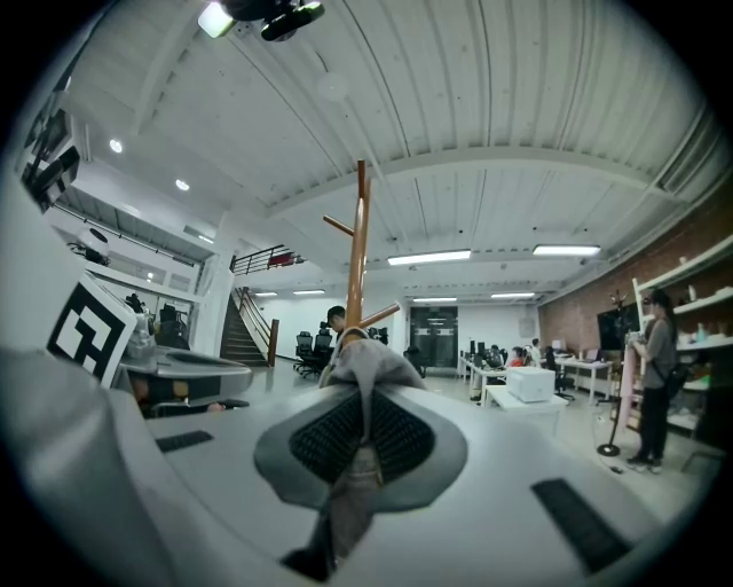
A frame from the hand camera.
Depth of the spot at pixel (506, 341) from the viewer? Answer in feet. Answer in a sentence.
The distance between the camera and the spot at pixel (506, 341) comes out to 14.3ft.

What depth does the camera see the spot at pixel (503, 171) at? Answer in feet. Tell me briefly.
The spot at pixel (503, 171) sits 4.0ft from the camera.

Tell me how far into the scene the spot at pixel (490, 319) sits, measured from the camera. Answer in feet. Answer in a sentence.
In this image, the depth of the spot at pixel (490, 319) is roughly 15.4ft.

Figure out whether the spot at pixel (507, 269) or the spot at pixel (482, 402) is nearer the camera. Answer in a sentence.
In this photo, of the spot at pixel (482, 402) and the spot at pixel (507, 269), the one closer to the camera is the spot at pixel (482, 402).

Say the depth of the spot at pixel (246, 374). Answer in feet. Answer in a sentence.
Judging by eye, the spot at pixel (246, 374) is 0.5ft from the camera.

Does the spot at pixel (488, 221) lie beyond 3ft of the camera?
Yes.

